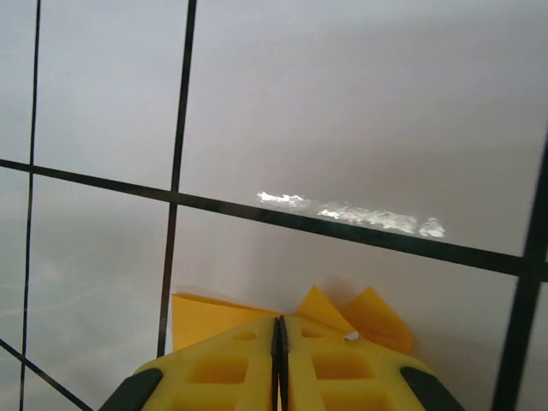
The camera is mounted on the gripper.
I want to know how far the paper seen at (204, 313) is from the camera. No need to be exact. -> 11 centimeters.
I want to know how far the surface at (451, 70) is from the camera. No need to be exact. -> 7 centimeters.
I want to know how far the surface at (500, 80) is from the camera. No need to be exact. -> 7 centimeters.
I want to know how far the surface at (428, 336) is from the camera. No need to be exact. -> 8 centimeters.
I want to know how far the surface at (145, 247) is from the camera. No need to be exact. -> 12 centimeters.
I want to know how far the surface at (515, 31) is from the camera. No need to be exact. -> 7 centimeters.
